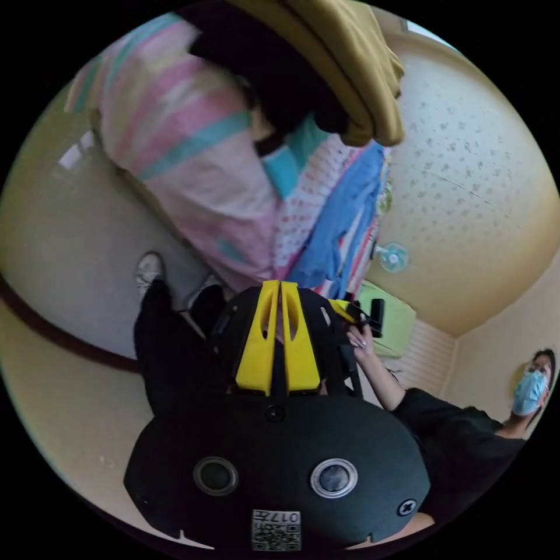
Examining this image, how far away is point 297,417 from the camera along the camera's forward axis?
4.4cm
